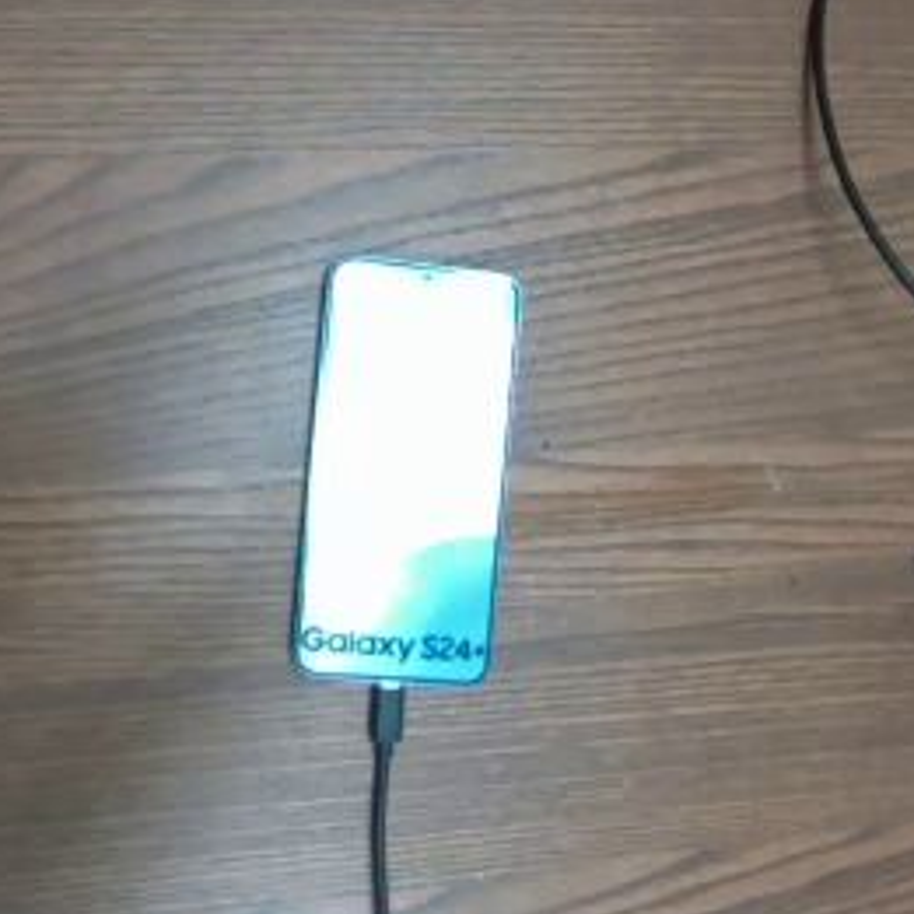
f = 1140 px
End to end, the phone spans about 15.7 centimeters.
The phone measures 7.4 centimeters across.
